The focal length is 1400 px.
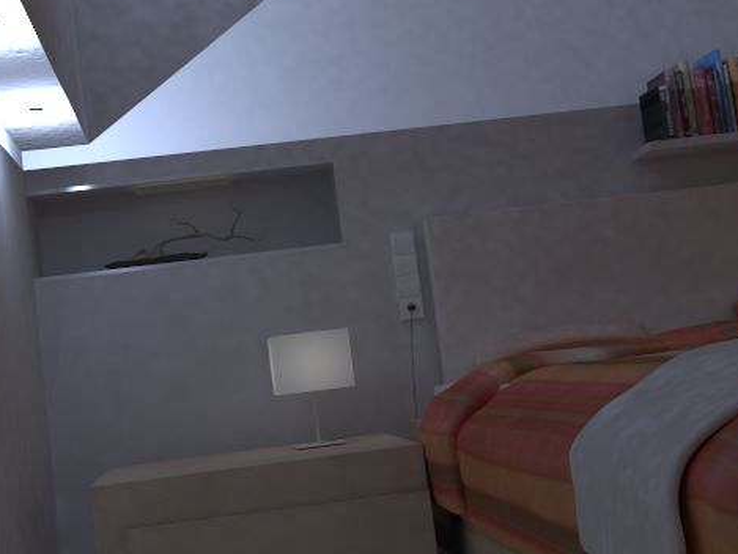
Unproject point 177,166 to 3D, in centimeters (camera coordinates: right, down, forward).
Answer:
(-63, -37, 456)

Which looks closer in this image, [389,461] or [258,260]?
[389,461]

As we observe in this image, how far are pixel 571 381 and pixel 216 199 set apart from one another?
232 centimetres

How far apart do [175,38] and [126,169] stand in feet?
1.54

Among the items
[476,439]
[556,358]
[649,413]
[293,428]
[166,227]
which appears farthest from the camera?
[166,227]

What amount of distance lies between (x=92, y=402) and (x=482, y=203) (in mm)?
1436

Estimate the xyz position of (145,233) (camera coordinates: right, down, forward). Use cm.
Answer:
(-78, -15, 483)

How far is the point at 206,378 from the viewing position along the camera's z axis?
4.52 metres

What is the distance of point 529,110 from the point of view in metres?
4.72

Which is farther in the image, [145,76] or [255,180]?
[255,180]

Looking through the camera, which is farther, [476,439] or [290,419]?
[290,419]

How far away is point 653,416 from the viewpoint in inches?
79.2

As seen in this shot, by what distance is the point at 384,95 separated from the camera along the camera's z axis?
4.66 meters

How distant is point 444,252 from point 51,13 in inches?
61.8

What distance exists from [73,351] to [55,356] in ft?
0.19

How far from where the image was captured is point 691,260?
4.63 metres

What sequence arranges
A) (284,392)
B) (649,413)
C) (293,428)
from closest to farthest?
1. (649,413)
2. (284,392)
3. (293,428)

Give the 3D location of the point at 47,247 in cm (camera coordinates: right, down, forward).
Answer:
(-111, -10, 479)

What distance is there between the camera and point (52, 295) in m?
4.49

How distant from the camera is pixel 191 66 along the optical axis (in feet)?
15.1

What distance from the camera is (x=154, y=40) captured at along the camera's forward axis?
15.1ft

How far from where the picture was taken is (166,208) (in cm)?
485

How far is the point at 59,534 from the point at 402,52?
193 cm
